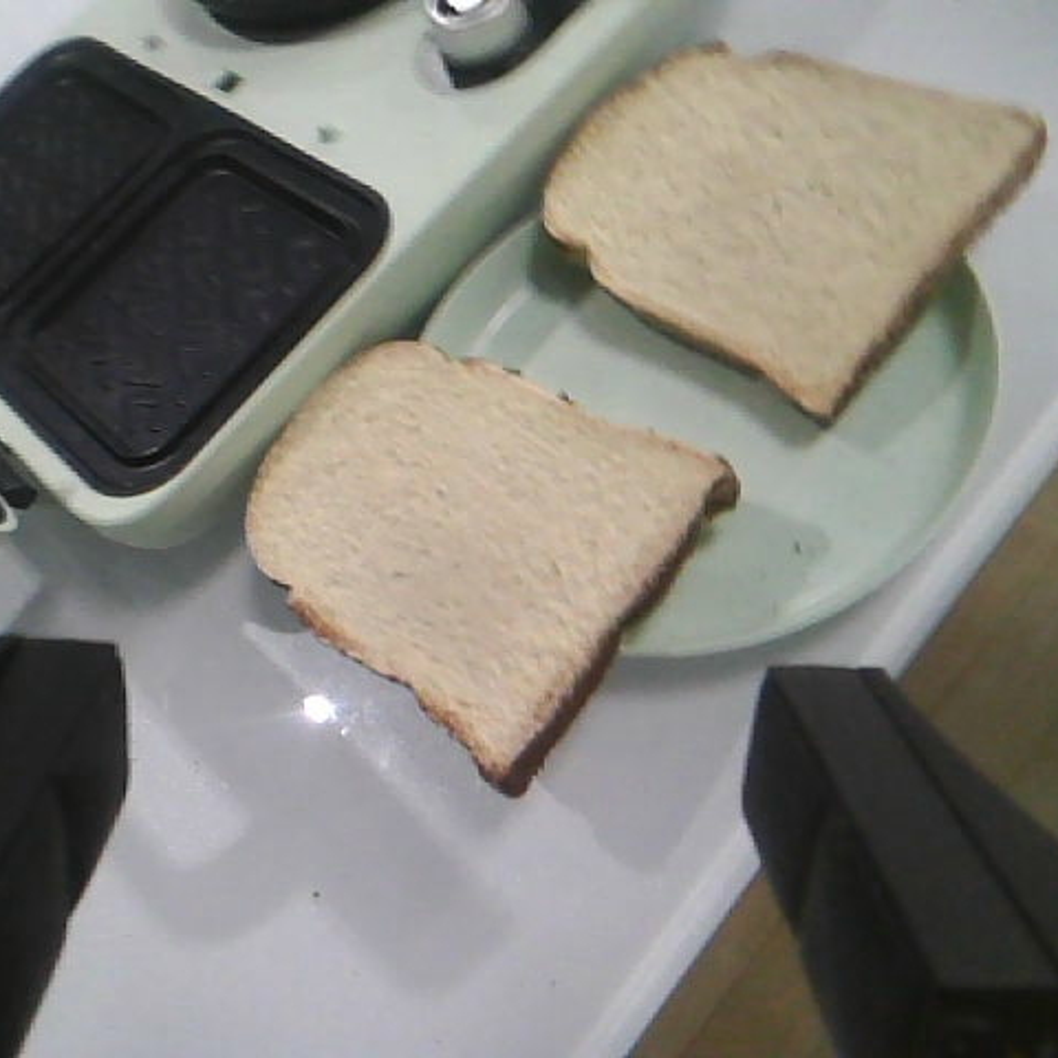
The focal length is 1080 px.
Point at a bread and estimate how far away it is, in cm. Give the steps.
Position in the image: (466, 530)
Edges: (366, 661), (558, 398)
Apparent span = √((558 − 366)² + (661 − 398)²) = 326 px
Physical span ≈ 10.2 cm
Distance = focal length × physical span ÷ apparent span = 1080 × 10.2 ÷ 326 = 33.8 cm
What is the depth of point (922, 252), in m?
0.317
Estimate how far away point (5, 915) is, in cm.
7.6
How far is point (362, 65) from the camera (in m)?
0.411
